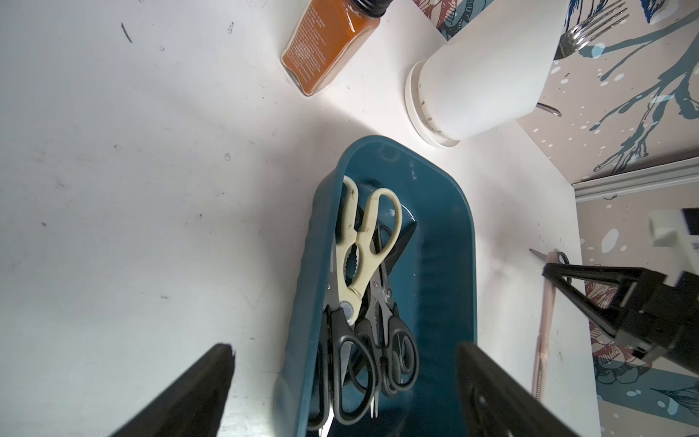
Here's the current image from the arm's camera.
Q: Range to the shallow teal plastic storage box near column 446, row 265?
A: 25.6 centimeters
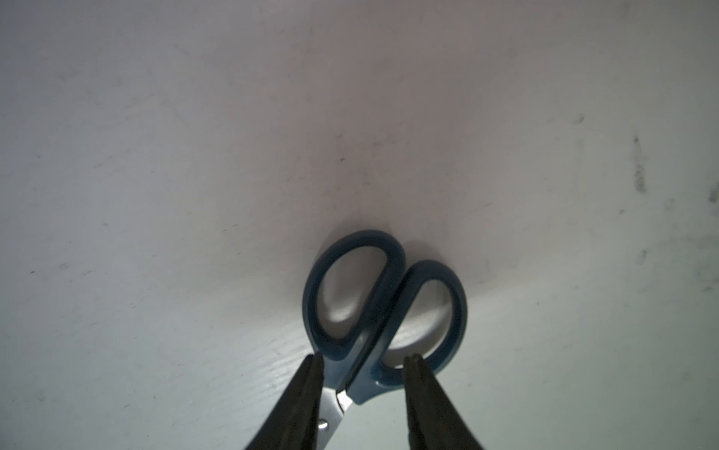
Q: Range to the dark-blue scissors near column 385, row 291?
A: 10.6 centimeters
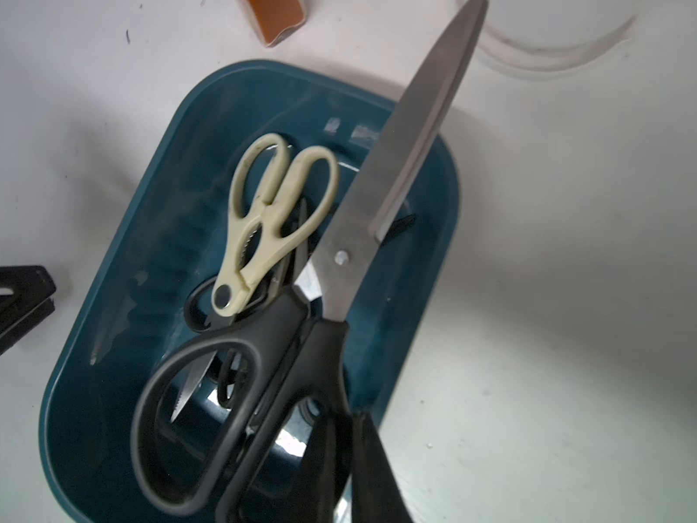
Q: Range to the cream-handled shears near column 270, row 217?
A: 18.8 centimeters
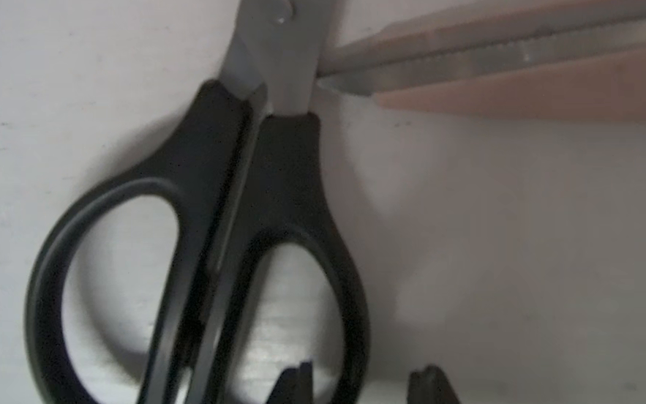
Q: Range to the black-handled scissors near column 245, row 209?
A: 9.6 centimeters
